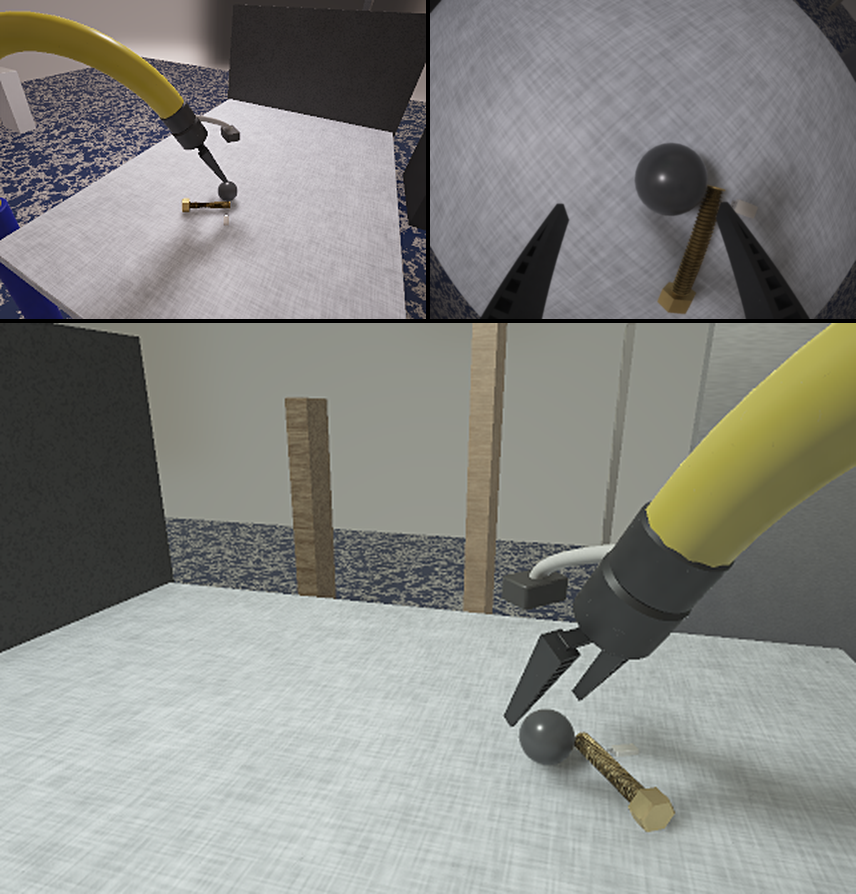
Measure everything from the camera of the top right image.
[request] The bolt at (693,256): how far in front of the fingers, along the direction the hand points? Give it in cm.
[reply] 1.8 cm.
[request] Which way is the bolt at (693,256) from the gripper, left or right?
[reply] Right.
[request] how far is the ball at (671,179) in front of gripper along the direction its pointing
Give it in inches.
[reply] 1.0 in.
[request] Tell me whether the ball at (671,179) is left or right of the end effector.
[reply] Right.
